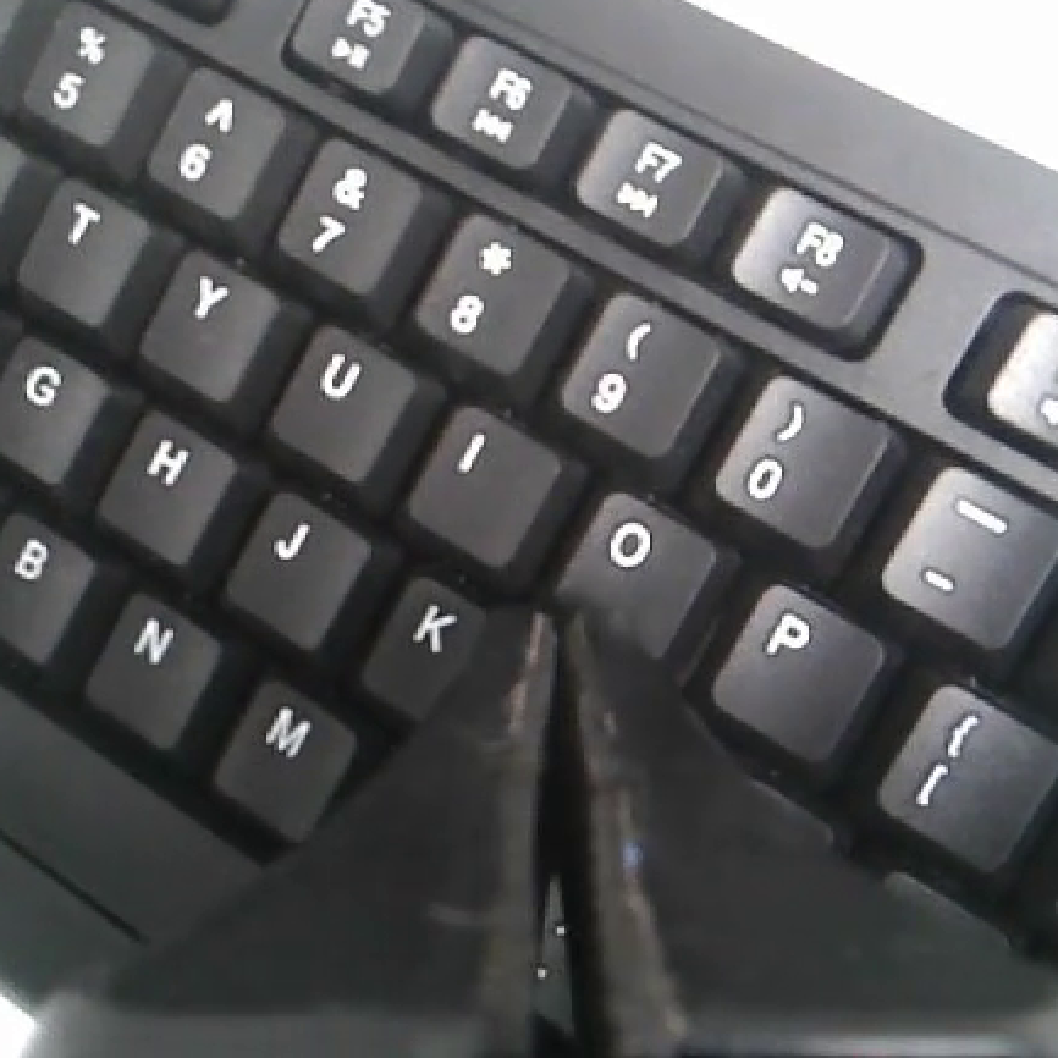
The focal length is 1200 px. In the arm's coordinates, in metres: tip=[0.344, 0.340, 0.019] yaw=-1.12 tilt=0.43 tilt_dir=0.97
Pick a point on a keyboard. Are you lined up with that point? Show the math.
Keyboard: pixel (282, 287)
Spot straight below the gripper: (577, 736)
Offset right in the picture ≈ -0.037 m
Offset up in the picture ≈ 0.050 m
Picture right, in the arm's axes = (cos(yaw), sin(yaw)) = (cos(-1.12), sin(-1.12)) = (0.436, -0.900)
Picture up, in the arm's axes = (-sin(yaw), cos(yaw)) = (0.900, 0.436)
Move = offset right * picture right + offset up * picture up = -0.037 * (0.436, -0.900) + 0.050 * (0.900, 0.436) = (0.029, 0.055) m
Goal = tip + move = (0.344, 0.340) + (0.029, 0.055) = (0.373, 0.395) m
Distance to move = sqrt(0.029^2 + 0.055^2) = 0.062 m
Lined up (within 0.02 m)? 0.062 >= 0.02, so no
